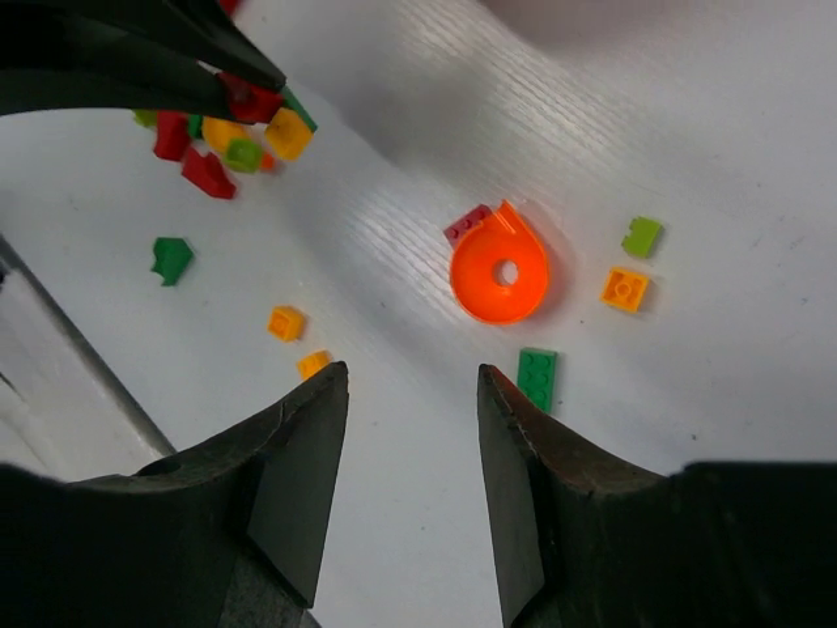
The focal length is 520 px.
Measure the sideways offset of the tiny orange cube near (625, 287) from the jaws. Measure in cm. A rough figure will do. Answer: It comes to 9 centimetres right.
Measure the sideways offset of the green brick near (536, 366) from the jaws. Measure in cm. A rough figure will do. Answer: It comes to 6 centimetres right.
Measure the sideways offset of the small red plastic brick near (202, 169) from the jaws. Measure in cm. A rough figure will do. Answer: It comes to 14 centimetres left.
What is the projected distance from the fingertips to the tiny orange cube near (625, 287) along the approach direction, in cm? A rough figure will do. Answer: Estimated 7 centimetres.
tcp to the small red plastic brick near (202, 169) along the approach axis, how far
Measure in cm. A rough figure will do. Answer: 18 centimetres.
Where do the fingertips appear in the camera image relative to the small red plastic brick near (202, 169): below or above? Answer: In the camera image, the fingertips are below the small red plastic brick near (202, 169).
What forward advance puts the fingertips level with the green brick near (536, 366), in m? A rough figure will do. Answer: It's 0.05 metres.
